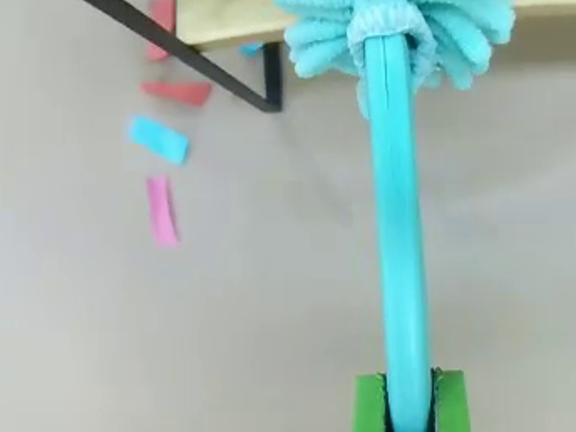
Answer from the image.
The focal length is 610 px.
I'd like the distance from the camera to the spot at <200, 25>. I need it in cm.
From the viewpoint of this photo, the spot at <200, 25> is 26.8 cm away.

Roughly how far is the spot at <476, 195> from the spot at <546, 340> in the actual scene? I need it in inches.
In the real scene, the spot at <476, 195> and the spot at <546, 340> are separated by 4.3 in, point to point.

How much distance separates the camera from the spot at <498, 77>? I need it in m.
Along the camera's viewing axis, the spot at <498, 77> is 0.387 m out.

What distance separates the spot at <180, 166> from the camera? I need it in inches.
The spot at <180, 166> has a depth from the camera of 17.4 in.

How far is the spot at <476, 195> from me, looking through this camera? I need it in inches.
In camera coordinates, the spot at <476, 195> has a depth of 15.3 in.

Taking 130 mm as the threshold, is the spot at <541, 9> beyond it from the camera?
yes

